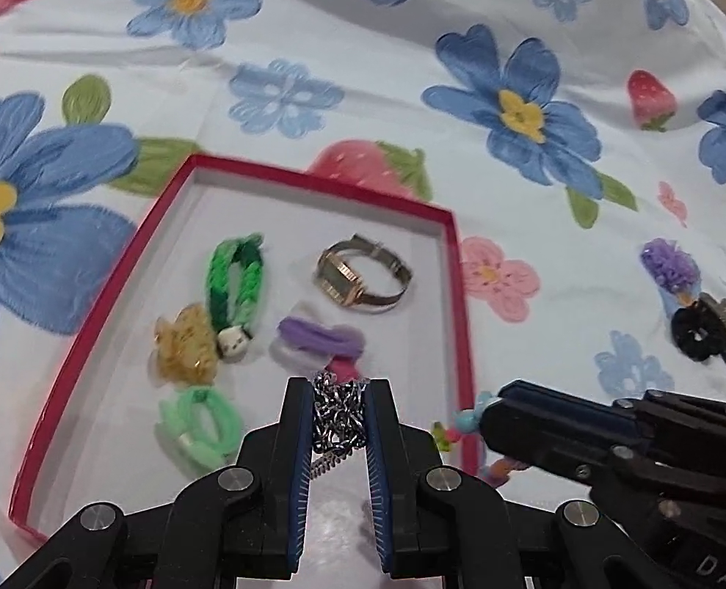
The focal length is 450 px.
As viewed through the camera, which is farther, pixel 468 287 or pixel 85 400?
pixel 468 287

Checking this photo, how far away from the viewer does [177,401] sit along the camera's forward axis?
21.2 centimetres

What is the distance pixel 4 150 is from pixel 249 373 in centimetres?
27.0

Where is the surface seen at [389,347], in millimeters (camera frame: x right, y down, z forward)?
(16, 33, 279)

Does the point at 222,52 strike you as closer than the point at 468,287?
No

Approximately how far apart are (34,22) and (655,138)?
2.898 ft

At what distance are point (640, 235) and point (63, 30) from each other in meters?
0.700

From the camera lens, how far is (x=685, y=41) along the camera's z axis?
1.731 feet

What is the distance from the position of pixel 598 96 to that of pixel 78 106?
672 mm

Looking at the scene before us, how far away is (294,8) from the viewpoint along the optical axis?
0.426 metres

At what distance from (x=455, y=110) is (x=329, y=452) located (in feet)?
1.486

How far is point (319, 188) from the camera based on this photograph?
33.7 centimetres

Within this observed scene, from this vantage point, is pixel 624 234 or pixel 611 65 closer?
pixel 624 234

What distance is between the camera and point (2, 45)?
30.1 cm

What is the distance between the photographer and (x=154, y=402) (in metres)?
0.212

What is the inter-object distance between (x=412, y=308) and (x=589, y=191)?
13.35 inches

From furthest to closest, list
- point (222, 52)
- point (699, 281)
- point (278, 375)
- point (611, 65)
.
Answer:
point (611, 65)
point (699, 281)
point (222, 52)
point (278, 375)

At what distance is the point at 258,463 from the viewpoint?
85 millimetres

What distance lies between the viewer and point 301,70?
0.421 meters

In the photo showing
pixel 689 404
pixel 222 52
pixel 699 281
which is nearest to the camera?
pixel 689 404

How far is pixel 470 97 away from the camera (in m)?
0.502

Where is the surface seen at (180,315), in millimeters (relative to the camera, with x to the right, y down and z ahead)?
(-96, 11, 227)

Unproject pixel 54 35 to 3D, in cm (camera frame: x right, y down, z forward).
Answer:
(-31.5, -26.6, 32.9)
